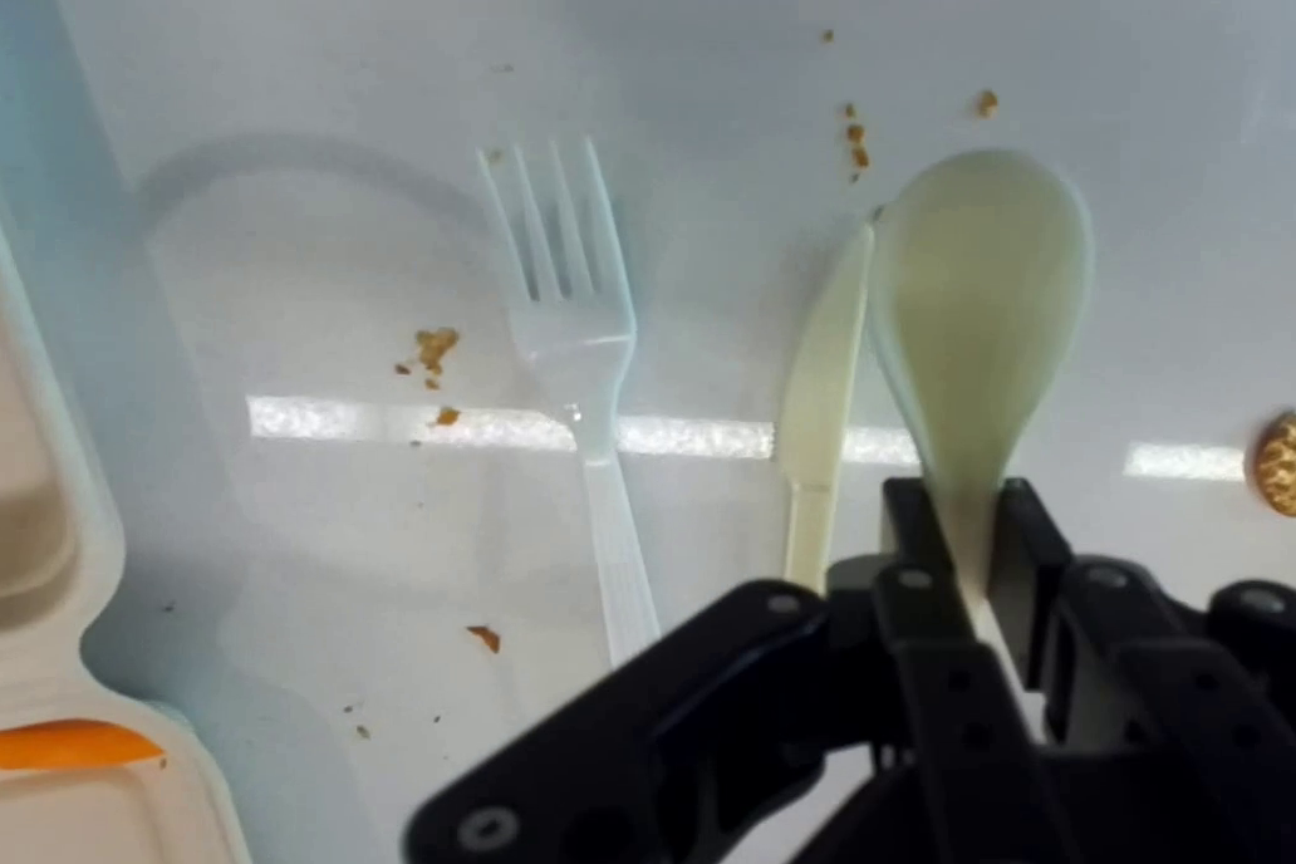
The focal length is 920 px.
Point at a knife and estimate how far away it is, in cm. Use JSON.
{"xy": [824, 388], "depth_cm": 22.3}
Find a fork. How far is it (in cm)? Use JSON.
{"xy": [582, 334], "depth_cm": 20.3}
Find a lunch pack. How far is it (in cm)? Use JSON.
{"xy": [64, 843], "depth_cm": 22.2}
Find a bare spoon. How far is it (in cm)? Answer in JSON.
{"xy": [985, 278], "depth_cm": 15.8}
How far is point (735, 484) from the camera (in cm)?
22.8
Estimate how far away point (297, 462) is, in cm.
20.5
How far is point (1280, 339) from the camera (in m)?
0.246
